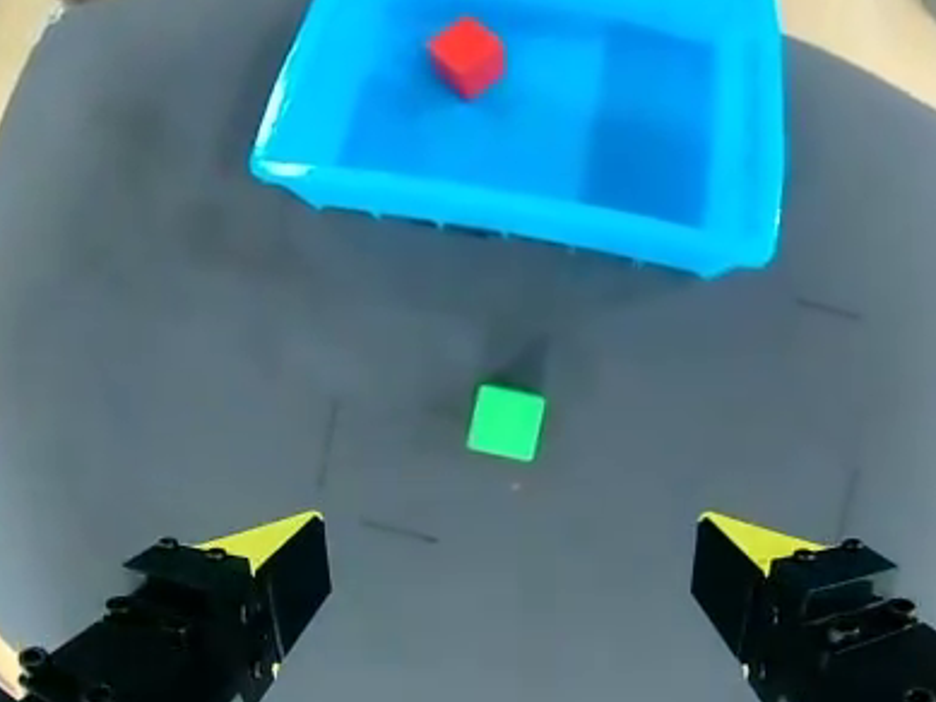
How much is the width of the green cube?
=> 3.1 centimeters
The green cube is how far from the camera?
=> 22.5 centimeters
